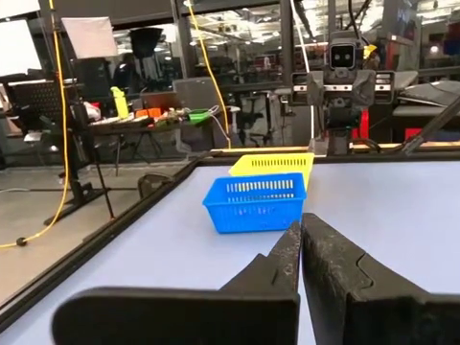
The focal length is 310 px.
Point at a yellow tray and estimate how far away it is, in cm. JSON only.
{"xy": [254, 164], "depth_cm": 67.0}
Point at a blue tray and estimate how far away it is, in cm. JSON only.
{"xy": [252, 202], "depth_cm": 44.3}
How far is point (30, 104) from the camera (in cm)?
209.9
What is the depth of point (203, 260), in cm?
41.2
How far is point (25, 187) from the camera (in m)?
3.424
